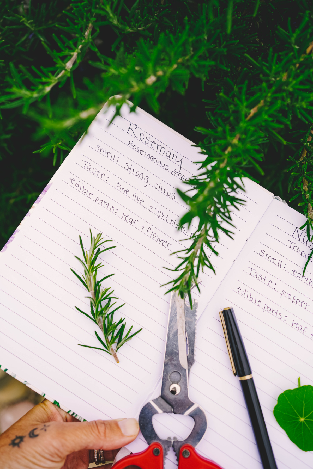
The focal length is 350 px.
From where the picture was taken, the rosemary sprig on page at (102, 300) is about 0.233 metres away.
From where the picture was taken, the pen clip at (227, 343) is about 0.248 metres away.
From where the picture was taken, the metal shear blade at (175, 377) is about 0.246 metres away.
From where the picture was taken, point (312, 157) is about 0.217 metres away.
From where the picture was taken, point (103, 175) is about 0.266 metres away.
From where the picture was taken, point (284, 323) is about 0.259 metres away.
